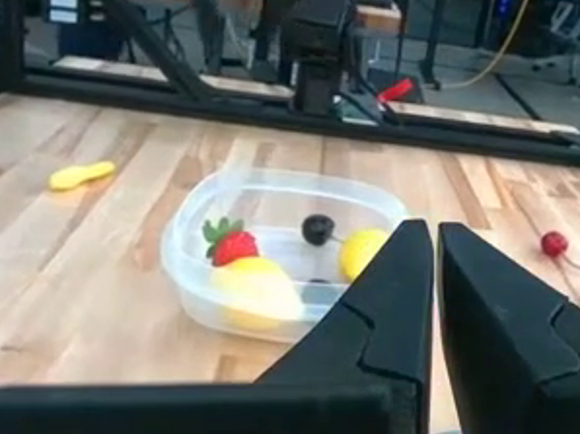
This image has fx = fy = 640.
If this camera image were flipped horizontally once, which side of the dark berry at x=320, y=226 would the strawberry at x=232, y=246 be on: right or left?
Right
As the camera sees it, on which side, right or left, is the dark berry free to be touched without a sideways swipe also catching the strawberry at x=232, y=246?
Right
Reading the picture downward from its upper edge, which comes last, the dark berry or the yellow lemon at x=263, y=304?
The yellow lemon
